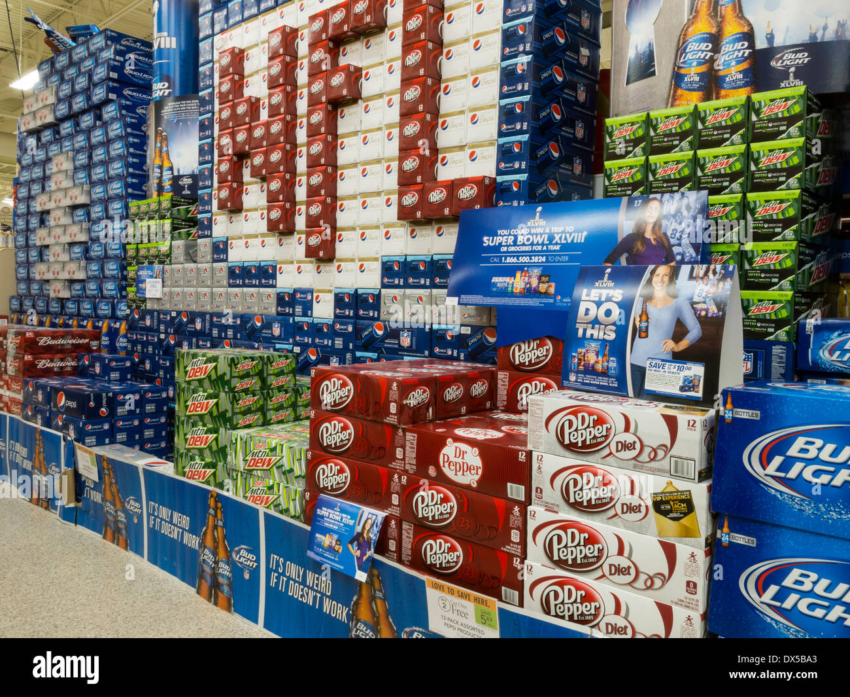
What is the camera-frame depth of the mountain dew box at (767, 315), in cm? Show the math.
Edges: (742, 315), (793, 315)
Real span parallel to the image plane ≈ 18.9 cm
Span in pixels = 793 - 742 = 51 px
Focal length ≈ 650 px
Distance = focal length × real span / span in pixels = 650 × 18.9 / 51 = 240.9 cm
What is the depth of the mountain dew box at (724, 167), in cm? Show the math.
Edges: (696, 169), (747, 169)
Real span parallel to the image plane ≈ 19.8 cm
Span in pixels = 747 - 696 = 51 px
Distance = focal length × real span / span in pixels = 650 × 19.8 / 51 = 252.4 cm
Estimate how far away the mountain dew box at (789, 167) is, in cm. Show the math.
Edges: (748, 158), (821, 159)
Real span parallel to the image plane ≈ 27.2 cm
Span in pixels = √((821 - 748)² + (159 - 158)²) = 73 px
Distance = focal length × real span / span in pixels = 650 × 27.2 / 73 = 242.2 cm
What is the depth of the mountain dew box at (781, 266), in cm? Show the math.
Edges: (741, 265), (831, 265)
Real span parallel to the image plane ≈ 33.4 cm
Span in pixels = 831 - 741 = 90 px
Distance = focal length × real span / span in pixels = 650 × 33.4 / 90 = 241.2 cm
